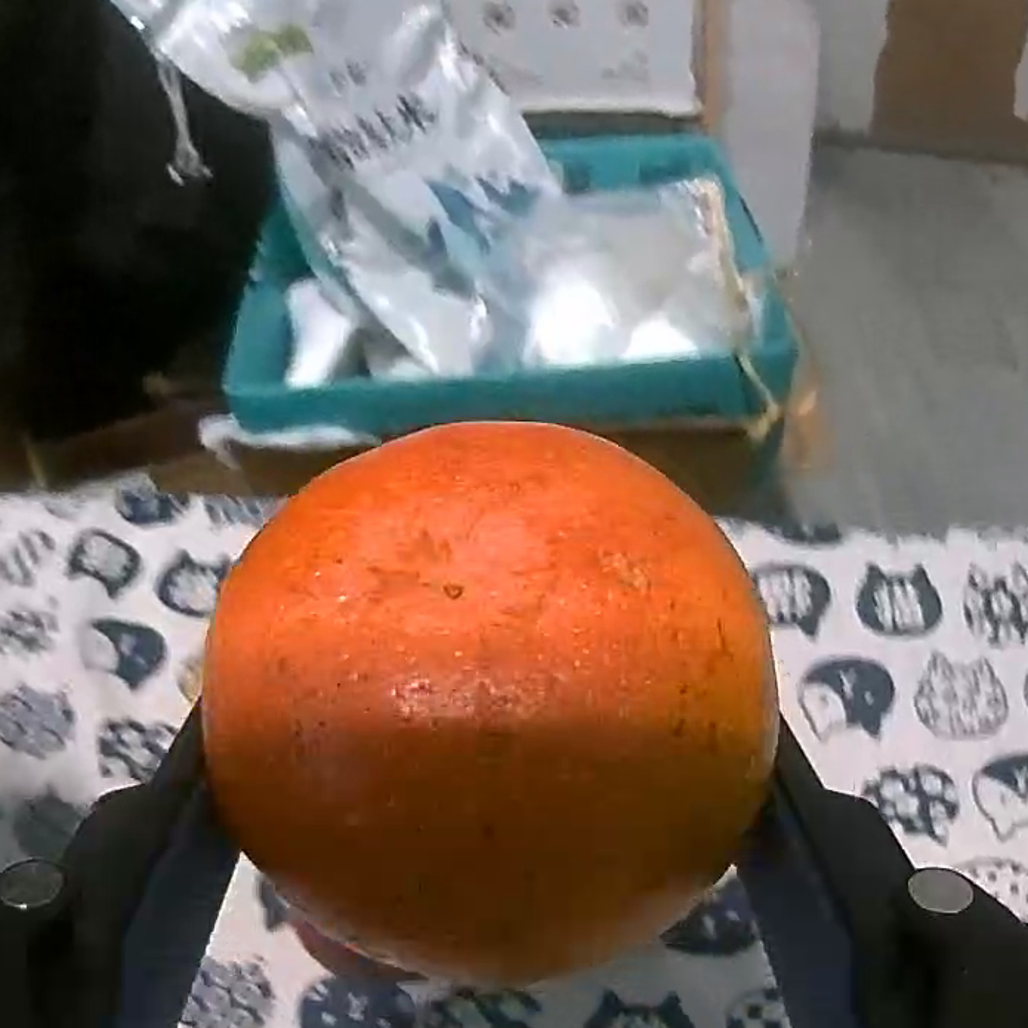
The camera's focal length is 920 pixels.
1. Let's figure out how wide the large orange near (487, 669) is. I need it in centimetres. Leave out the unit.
6.1
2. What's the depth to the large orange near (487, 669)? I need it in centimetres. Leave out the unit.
8.2
